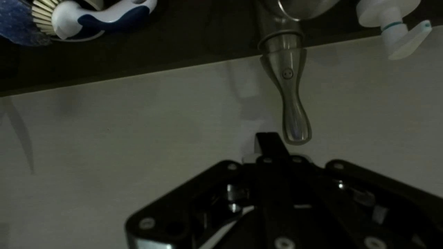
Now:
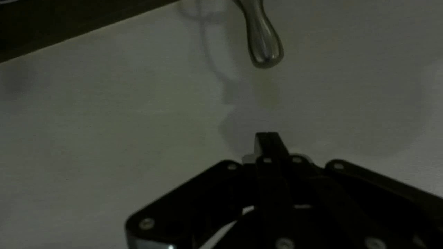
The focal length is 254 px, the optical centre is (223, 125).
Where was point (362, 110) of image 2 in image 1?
hidden
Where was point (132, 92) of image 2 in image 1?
[166, 131]
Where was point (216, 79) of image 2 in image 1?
[243, 132]
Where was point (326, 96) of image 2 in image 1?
hidden
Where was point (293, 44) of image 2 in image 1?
[316, 113]
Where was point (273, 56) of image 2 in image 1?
[303, 138]
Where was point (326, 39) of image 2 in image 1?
[346, 114]
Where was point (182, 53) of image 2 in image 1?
[216, 104]
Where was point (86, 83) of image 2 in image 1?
[127, 116]
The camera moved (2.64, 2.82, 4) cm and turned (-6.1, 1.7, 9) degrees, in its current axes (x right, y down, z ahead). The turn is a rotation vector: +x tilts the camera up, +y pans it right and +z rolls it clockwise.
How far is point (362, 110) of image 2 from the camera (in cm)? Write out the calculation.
In image 1: hidden, so can't triangulate
Depth ≈ 32.9 cm
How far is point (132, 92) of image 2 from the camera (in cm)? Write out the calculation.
In image 1: (166, 131)
Lens distortion: small
Corrected for the turn = (166, 131) rotated by (6.1, -1.7, -9) degrees = (158, 113)
Shift in x = 158 - 132 = 26 px
Pixels from centre = 158 - 223 = -65 px
Depth = (focal length × move right - pixels from centre × move ahead) / shift = (254 × 2.64 - (-65) × 4) / 26 = (670.56 - (-260)) / 26 = 930.56 / 26 = 35.8 cm
